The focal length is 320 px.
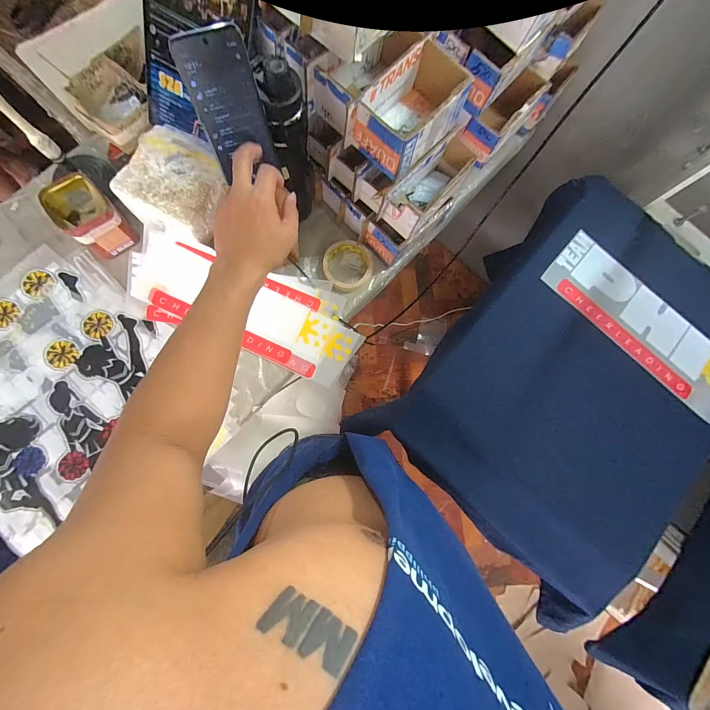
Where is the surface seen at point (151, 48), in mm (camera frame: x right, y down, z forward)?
(-301, -452, 479)

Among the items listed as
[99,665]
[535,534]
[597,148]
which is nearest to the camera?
[99,665]

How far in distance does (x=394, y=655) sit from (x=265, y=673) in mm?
57

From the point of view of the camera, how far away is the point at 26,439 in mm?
537

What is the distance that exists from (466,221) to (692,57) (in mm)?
781

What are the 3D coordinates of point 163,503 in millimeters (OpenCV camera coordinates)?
(-124, 96, 209)

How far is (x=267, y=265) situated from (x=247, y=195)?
0.075 metres

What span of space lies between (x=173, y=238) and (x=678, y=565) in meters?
1.046

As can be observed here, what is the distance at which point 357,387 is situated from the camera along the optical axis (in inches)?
53.62

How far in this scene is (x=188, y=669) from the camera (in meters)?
0.116

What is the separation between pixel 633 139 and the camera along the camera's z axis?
77.5 centimetres

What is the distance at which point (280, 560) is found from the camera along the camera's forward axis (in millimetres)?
174

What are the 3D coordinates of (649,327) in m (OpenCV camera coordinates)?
(0.485, -0.046, 0.533)

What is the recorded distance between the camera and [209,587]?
0.491 ft

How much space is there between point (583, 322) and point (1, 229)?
3.378 ft

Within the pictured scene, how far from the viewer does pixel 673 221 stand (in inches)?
28.24

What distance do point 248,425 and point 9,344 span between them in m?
0.514

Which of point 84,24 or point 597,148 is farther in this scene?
point 597,148

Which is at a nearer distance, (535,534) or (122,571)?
(122,571)

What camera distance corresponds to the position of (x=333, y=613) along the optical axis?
0.151 metres

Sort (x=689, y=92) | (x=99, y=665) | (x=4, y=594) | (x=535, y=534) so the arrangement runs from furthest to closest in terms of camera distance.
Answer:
1. (x=689, y=92)
2. (x=535, y=534)
3. (x=4, y=594)
4. (x=99, y=665)

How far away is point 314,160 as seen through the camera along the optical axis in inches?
22.92

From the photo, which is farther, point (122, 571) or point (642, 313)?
point (642, 313)
